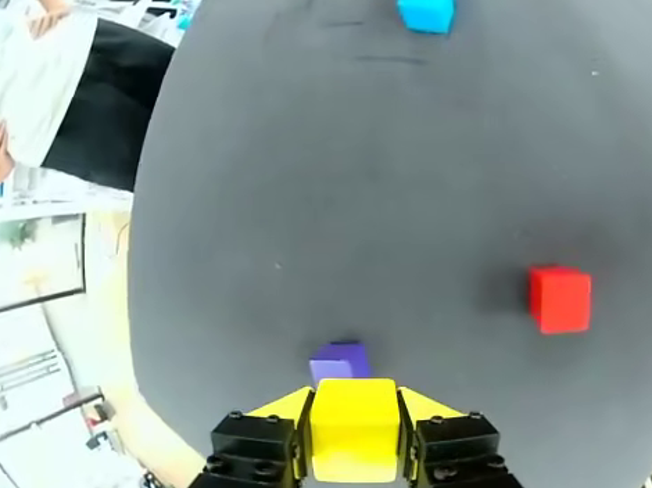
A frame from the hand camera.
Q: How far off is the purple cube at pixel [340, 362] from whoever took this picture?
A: Around 16.9 cm.
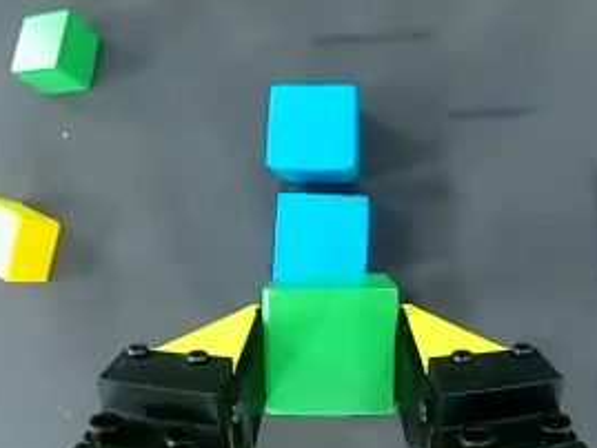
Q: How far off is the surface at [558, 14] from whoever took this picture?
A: Around 17.3 cm.
